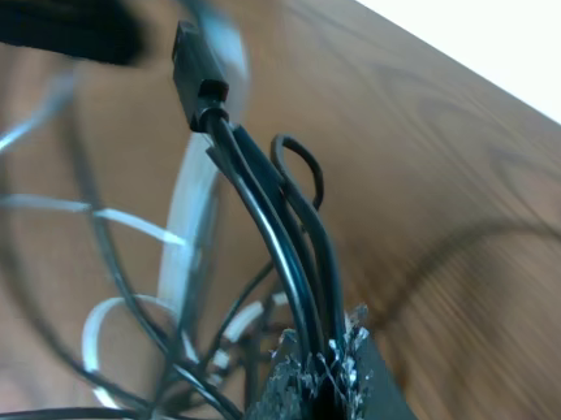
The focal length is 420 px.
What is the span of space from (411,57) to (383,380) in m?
0.57

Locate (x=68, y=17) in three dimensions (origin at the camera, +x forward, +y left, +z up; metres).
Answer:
(0.142, 0.068, 0.062)

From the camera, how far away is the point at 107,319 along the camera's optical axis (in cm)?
32.7

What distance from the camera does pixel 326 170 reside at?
420 mm

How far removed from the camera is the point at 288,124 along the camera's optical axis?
1.569 feet

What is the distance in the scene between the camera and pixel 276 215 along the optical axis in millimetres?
99

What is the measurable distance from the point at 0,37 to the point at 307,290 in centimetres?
12.4

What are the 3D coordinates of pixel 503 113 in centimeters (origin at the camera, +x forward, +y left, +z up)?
(46.3, -25.5, 11.1)

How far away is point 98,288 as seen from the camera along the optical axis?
1.138 ft

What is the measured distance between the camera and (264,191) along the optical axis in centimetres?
10.3

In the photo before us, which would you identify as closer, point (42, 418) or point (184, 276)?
point (42, 418)

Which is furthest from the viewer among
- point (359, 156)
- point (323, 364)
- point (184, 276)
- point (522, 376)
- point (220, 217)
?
point (359, 156)

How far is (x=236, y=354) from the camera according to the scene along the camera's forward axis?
0.30 meters

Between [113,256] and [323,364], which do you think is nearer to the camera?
[323,364]

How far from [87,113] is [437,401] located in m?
0.48

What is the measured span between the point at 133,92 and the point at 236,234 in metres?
0.28

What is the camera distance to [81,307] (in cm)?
33.6

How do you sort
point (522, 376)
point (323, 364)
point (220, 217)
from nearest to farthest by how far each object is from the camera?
1. point (323, 364)
2. point (522, 376)
3. point (220, 217)

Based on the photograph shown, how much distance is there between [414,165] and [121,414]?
32.6cm

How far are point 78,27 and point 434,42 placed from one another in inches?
21.57

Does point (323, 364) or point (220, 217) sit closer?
point (323, 364)

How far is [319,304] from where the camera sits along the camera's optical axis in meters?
0.09

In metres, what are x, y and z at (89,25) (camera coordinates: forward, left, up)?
(0.145, 0.062, 0.061)
